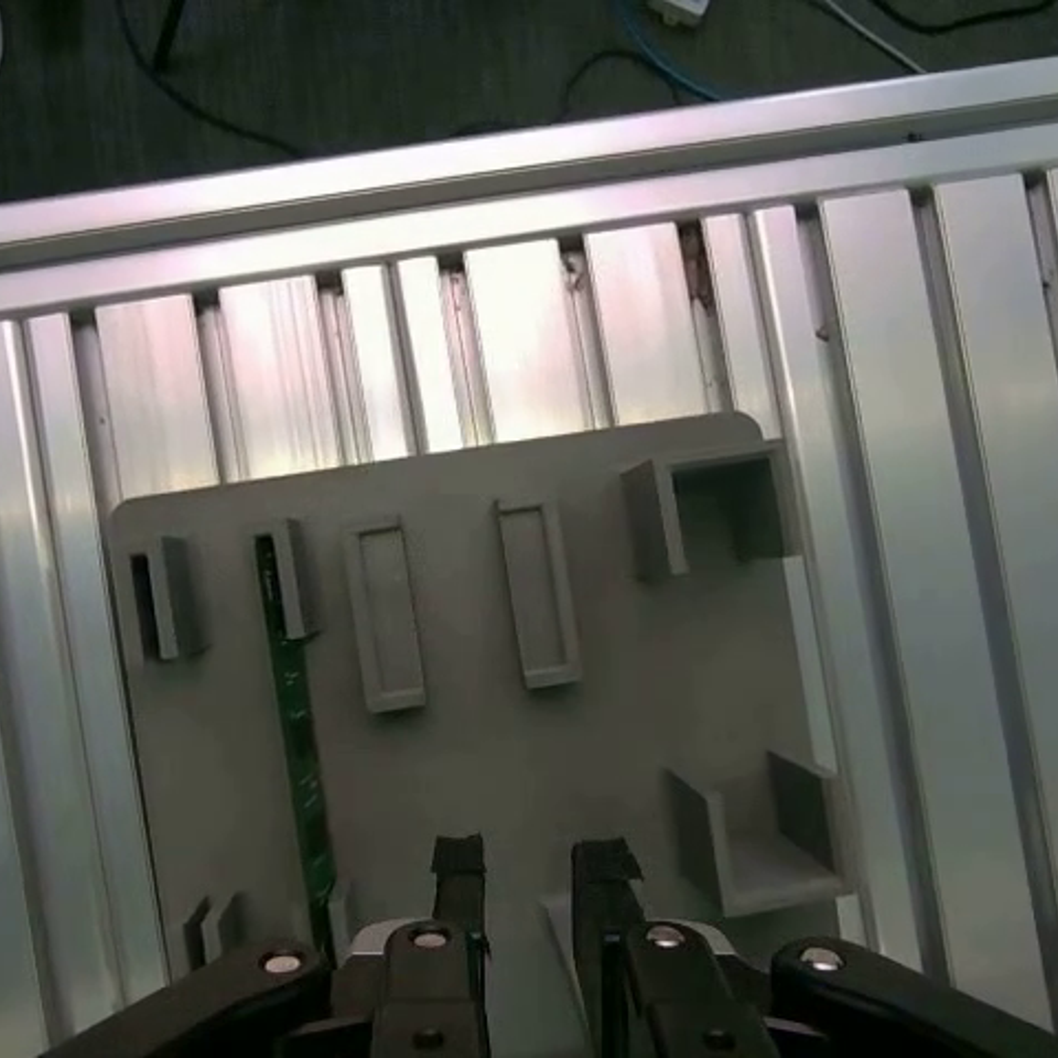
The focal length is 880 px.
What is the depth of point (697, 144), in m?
0.28
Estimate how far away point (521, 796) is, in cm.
26.9
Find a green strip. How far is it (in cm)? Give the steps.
Location: (285, 651)
Endpoints: (270, 539), (330, 958)
Apparent span = sqrt((330 - 270)^2 + (958 - 539)^2) = 423 px
True span: about 11.9 cm
Distance = focal length * true span / apparent span = 880 * 11.9 / 423 = 24.8 cm
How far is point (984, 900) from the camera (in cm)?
28.0
